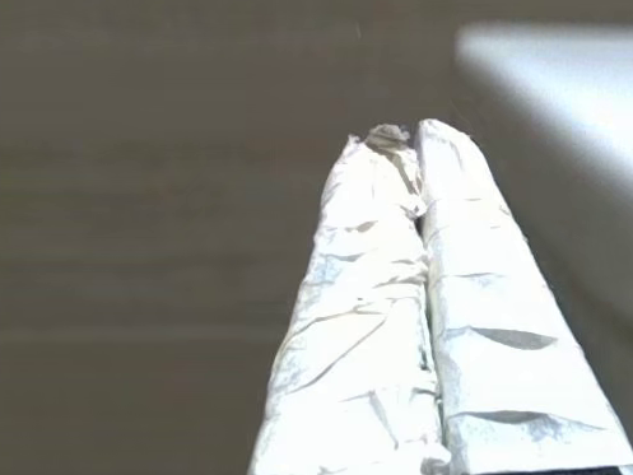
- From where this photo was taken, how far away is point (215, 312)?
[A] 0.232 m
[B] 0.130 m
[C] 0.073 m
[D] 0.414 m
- [D]
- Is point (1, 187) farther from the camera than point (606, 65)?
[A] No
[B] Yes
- [B]
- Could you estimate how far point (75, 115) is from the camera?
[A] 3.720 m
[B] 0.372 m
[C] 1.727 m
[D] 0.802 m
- [B]
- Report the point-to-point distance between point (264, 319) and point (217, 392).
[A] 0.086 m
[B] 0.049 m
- [B]
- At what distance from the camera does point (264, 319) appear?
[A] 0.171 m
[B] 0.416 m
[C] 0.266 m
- [B]
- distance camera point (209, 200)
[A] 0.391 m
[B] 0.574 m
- [A]
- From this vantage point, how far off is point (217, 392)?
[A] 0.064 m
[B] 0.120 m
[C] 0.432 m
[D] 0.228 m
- [C]
